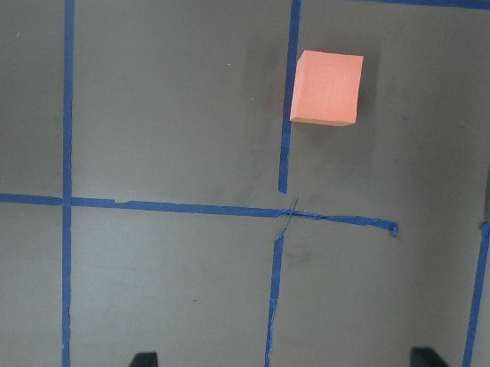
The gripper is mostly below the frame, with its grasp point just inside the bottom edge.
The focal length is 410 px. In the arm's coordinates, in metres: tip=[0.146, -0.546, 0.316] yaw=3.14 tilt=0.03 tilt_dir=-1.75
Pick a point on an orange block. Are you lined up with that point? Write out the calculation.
Orange block: pixel (326, 80)
Where the gripper would land: (262, 242)
Gap right in the picture ~ 0.064 m
Gap up in the picture ~ 0.165 m
Picture right, in the arm's axes = (cos(yaw), sin(yaw)) = (cos(3.14), sin(3.14)) = (-1.000, 0.002)
Picture up, in the arm's axes = (-sin(yaw), cos(yaw)) = (-0.002, -1.000)
Move = gap right * picture right + gap up * picture up = 0.064 * (-1.000, 0.002) + 0.165 * (-0.002, -1.000) = (-0.064, -0.165) m
Goal = tip + move = (0.146, -0.546) + (-0.064, -0.165) = (0.082, -0.711) m
Length of the move = sqrt((-0.064)**2 + (-0.165)**2) = 0.177 m
Lined up (within 0.02 m)? 0.177 >= 0.02, so no
